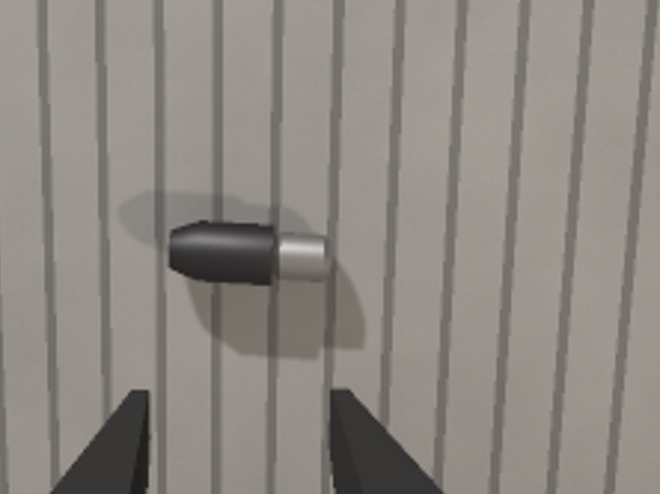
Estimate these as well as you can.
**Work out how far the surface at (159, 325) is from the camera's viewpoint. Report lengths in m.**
Roughly 0.266 metres.

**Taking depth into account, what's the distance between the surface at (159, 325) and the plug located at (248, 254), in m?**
Around 0.037 metres.

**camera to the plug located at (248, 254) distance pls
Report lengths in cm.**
The camera is 24.5 centimetres from the plug located at (248, 254).

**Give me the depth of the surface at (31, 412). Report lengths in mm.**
The surface at (31, 412) sits about 272 millimetres away.

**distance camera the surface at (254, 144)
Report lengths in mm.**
It's roughly 253 millimetres from the lens.

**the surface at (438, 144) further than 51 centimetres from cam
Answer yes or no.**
no

